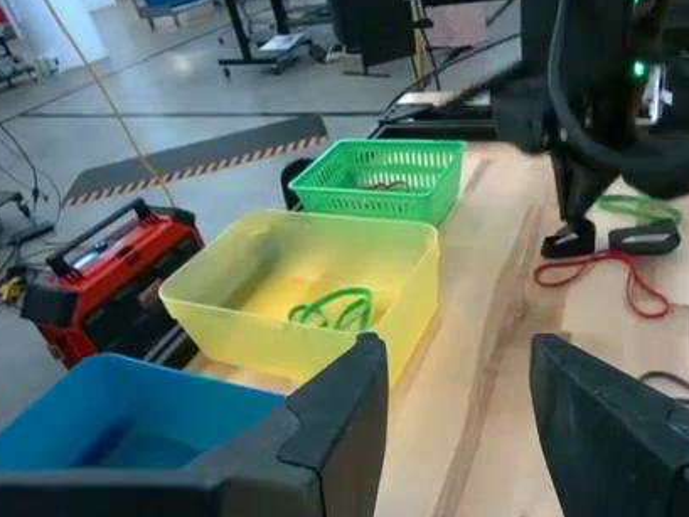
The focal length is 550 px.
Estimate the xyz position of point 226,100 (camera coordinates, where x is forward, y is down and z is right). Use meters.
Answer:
(4.091, -1.150, -0.839)

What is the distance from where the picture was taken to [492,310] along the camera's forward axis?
1.349 ft

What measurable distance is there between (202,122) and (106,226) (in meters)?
2.224

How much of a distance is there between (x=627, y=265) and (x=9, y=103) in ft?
18.998

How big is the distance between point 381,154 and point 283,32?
15.230ft

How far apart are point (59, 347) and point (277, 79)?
3127 millimetres

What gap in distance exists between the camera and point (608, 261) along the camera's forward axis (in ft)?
1.393

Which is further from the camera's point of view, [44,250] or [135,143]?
[135,143]

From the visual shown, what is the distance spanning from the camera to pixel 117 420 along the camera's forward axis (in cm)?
38.3

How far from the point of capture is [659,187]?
1.014 ft

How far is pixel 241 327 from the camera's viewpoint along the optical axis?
1.251 feet

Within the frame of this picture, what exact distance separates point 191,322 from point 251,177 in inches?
99.50

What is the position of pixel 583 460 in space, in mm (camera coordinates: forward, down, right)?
(77, 30, 35)

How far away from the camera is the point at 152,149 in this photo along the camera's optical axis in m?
3.547

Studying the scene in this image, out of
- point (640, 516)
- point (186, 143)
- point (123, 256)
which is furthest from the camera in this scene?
point (186, 143)

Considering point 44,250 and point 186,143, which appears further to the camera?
point 186,143

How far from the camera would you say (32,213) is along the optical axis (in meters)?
3.082

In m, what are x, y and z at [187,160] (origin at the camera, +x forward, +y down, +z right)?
(3.263, -0.561, -0.885)

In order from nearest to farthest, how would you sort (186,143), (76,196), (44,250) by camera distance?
(44,250)
(76,196)
(186,143)

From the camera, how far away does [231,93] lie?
4.189 meters

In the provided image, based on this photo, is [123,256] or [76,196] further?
[76,196]

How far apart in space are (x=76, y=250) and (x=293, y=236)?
1408 mm

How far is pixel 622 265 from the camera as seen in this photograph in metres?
0.417
